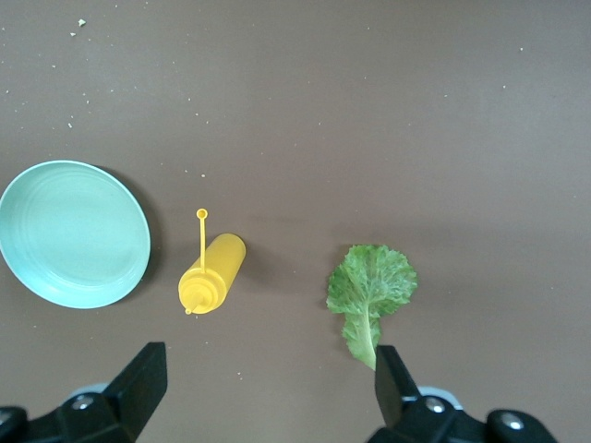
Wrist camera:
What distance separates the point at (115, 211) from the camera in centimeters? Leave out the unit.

47.2

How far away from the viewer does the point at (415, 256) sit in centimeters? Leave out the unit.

49.0

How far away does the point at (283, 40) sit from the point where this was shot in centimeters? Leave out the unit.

43.0

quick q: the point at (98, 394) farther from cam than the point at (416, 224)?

no

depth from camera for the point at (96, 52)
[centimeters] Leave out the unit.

43.3

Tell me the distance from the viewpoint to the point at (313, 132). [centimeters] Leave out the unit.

45.4

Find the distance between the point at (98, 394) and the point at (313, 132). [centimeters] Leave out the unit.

38.9

